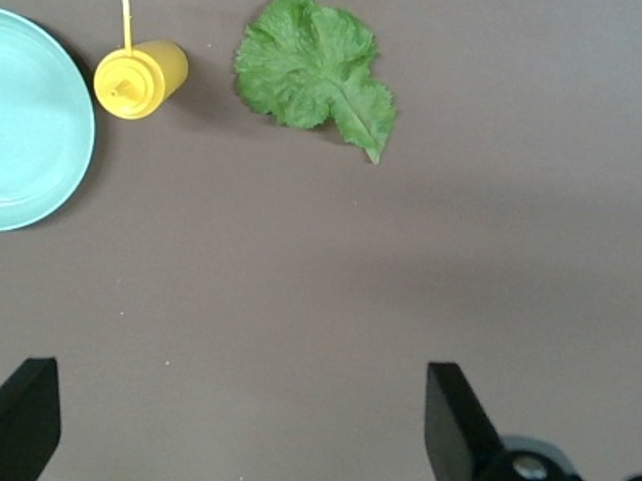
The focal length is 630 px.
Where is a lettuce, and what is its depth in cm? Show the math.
Pixel: (315, 68)
Endpoints: (243, 39), (394, 101)
Apparent span = √((394 - 243)² + (101 - 39)²) = 163 px
True span ≈ 14.2 cm
Distance from the camera = focal length × true span / apparent span = 630 × 14.2 / 163 = 54.9 cm
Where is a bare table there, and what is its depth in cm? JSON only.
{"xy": [235, 421], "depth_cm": 62.6}
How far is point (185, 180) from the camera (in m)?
0.576
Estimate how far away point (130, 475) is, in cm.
63.7
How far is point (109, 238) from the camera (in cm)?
58.6
